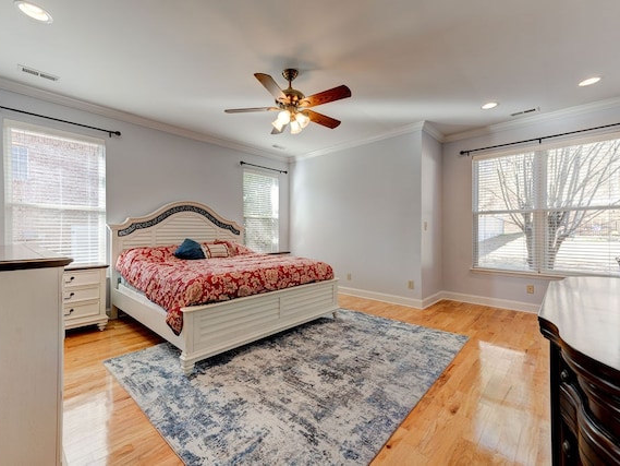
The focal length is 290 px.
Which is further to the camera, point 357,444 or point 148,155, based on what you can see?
point 148,155

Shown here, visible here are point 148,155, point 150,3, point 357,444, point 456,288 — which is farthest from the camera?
point 456,288

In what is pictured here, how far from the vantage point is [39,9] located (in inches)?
72.5

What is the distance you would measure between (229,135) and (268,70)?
2084mm

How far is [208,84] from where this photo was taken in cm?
290

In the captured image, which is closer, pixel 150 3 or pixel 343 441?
pixel 343 441

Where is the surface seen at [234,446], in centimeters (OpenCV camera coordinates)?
(-40, 111, 148)

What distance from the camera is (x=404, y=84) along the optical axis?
2.94 meters

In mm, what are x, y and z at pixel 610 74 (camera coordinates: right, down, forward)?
(2838, -1496, 2847)

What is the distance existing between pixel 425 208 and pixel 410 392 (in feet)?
9.10

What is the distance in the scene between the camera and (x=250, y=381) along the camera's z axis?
2.10 metres

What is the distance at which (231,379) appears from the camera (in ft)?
6.95

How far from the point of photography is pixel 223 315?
2.42 m

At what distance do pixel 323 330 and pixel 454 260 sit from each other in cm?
262

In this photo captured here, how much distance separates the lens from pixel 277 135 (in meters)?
4.51

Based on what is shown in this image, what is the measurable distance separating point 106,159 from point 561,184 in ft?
18.9

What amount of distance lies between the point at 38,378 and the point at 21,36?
2622 millimetres

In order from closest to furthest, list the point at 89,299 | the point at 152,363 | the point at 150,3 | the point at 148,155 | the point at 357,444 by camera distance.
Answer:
the point at 357,444, the point at 150,3, the point at 152,363, the point at 89,299, the point at 148,155

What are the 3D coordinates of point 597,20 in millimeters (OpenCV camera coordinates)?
(1986, -1472, 2079)

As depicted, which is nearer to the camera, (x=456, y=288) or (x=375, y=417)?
(x=375, y=417)

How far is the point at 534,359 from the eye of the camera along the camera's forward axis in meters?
2.55

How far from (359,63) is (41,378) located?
2914 millimetres

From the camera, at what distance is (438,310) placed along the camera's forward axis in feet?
13.2
